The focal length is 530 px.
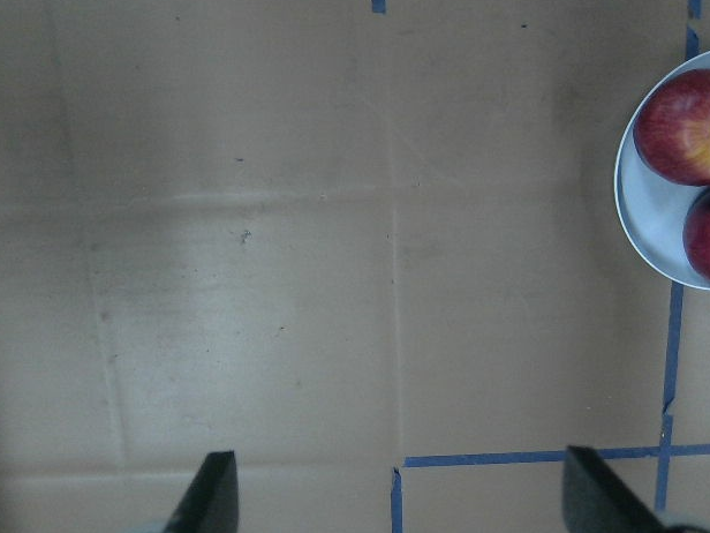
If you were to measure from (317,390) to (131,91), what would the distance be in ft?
0.923

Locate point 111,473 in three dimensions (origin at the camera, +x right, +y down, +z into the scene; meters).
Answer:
(-0.217, 0.185, 0.477)

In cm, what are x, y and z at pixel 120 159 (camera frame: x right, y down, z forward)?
(-18.4, -8.4, 42.0)

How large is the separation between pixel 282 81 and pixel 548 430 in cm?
36.5

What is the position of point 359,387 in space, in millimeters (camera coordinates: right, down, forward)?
(3, 103, 456)

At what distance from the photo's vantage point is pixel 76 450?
473 mm

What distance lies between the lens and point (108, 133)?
0.416 metres

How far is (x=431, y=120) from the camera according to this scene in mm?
410

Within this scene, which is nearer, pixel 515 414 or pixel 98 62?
pixel 98 62

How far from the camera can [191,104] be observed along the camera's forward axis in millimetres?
411

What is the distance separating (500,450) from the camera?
0.465 metres

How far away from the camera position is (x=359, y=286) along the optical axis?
0.438 meters

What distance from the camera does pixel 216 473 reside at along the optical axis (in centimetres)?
13.1

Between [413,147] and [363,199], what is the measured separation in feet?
0.183

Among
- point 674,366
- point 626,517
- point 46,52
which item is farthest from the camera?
point 674,366

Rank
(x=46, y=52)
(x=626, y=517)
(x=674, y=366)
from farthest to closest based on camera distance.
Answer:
(x=674, y=366), (x=46, y=52), (x=626, y=517)

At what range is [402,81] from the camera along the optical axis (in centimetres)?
40.5

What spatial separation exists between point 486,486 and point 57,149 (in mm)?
457

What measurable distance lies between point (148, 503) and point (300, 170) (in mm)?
330

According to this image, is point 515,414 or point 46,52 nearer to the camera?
point 46,52

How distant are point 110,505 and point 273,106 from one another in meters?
0.382

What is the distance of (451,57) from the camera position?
400 mm

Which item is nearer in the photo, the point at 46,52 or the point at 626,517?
the point at 626,517
